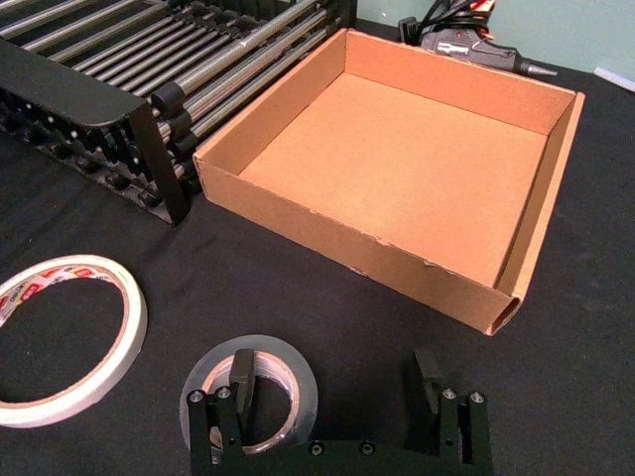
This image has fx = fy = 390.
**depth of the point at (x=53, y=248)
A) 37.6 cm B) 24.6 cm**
B) 24.6 cm

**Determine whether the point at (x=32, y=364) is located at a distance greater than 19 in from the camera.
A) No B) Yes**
A) No

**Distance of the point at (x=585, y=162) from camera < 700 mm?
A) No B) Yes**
B) Yes

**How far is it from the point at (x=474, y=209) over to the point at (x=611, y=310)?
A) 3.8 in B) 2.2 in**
A) 3.8 in

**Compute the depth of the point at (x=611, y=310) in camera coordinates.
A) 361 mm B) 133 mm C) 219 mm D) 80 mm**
C) 219 mm

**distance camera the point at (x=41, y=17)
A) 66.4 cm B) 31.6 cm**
B) 31.6 cm

